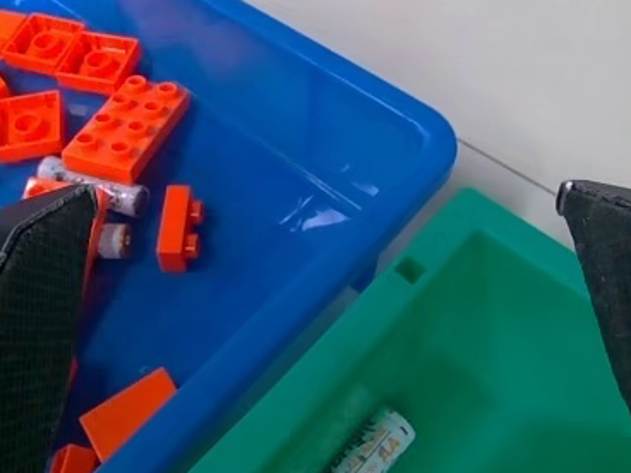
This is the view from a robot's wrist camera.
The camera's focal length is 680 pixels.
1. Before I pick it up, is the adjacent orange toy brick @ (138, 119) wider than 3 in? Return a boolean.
False
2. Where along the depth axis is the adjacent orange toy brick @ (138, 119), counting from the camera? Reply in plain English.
The adjacent orange toy brick @ (138, 119) is at a depth of 28.9 cm.
